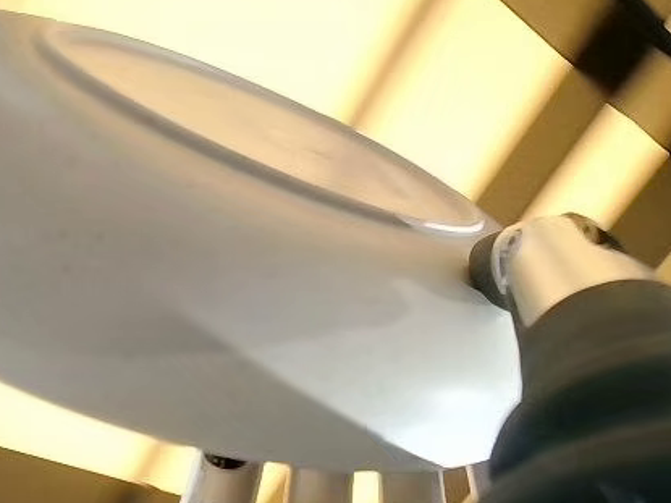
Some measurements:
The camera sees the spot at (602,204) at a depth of 439 mm.
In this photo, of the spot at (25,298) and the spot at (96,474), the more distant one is the spot at (96,474).
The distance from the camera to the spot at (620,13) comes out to 391 mm.
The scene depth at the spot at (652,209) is 444 mm.
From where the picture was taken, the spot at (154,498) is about 497 mm away.
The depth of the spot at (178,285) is 75 mm.
